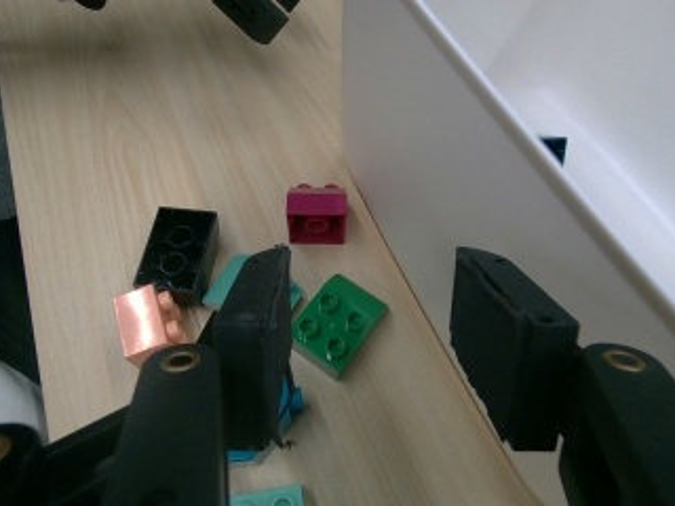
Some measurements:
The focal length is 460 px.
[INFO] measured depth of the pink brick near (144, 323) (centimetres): 20.4
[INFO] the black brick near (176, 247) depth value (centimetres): 23.6
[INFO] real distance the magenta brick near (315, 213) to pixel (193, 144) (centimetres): 11.4
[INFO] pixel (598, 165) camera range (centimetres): 28.8
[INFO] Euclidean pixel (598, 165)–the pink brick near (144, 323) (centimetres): 27.8
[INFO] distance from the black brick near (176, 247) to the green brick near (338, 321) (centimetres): 9.3
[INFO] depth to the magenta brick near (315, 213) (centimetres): 23.6
